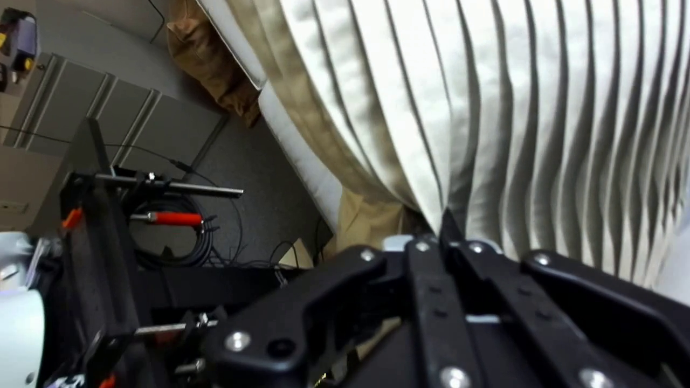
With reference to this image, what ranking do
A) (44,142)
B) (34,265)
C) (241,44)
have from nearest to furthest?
(34,265), (241,44), (44,142)

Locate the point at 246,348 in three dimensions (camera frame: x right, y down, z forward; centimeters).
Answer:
(-2.1, 3.3, 8.3)

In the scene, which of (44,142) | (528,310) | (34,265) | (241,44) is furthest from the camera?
(44,142)

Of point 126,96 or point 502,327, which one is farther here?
point 126,96

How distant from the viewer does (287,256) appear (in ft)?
4.056

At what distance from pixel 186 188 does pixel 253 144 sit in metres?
1.011

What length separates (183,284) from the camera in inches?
22.76

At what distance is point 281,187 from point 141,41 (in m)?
0.899

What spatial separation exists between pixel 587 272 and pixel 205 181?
1.796 metres

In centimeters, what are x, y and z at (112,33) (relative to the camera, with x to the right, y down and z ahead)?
(-92.9, -63.4, 155.8)

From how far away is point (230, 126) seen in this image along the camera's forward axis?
1.698 meters

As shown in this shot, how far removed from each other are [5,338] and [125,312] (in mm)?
176

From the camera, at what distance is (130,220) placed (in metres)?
0.588

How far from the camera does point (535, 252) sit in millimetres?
124

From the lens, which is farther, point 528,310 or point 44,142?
point 44,142

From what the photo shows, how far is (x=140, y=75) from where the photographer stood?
145.5cm

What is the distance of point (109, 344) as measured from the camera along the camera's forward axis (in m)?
0.357

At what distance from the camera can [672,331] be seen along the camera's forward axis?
0.092 meters

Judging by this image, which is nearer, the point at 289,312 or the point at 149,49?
the point at 289,312

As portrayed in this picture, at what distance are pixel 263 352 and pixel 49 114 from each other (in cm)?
159.6

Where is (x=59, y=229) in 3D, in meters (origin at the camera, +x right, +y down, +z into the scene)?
(-0.404, 0.049, 0.553)

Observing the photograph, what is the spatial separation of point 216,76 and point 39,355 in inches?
47.79

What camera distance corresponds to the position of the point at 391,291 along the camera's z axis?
0.123m
